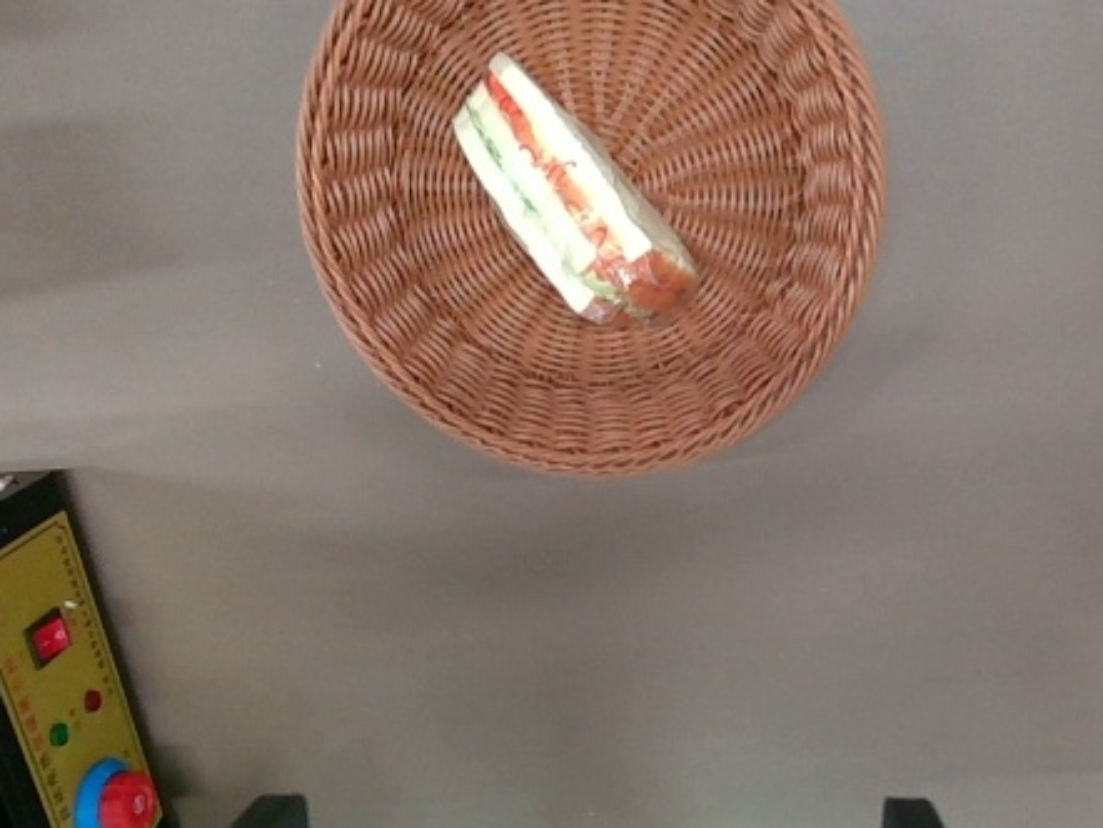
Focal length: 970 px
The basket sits 20.8 inches from the camera.
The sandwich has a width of 2.2 inches.
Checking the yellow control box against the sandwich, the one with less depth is the sandwich.
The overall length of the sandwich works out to 5.6 inches.
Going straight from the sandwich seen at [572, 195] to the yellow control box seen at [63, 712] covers 17.0 inches.
